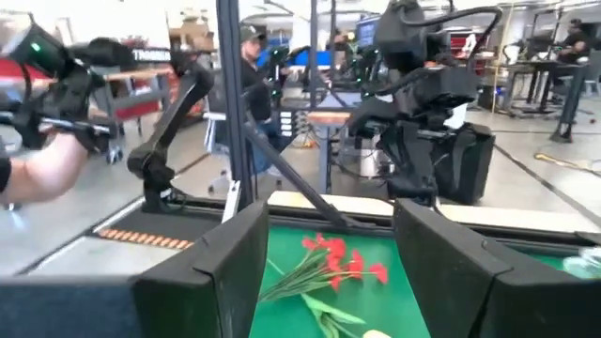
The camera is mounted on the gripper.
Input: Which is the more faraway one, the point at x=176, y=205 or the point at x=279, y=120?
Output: I think the point at x=279, y=120.
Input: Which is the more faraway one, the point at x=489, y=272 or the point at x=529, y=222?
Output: I think the point at x=529, y=222.
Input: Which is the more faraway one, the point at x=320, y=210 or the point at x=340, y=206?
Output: I think the point at x=340, y=206.
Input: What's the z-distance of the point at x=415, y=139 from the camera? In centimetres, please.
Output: Roughly 38.0 cm.
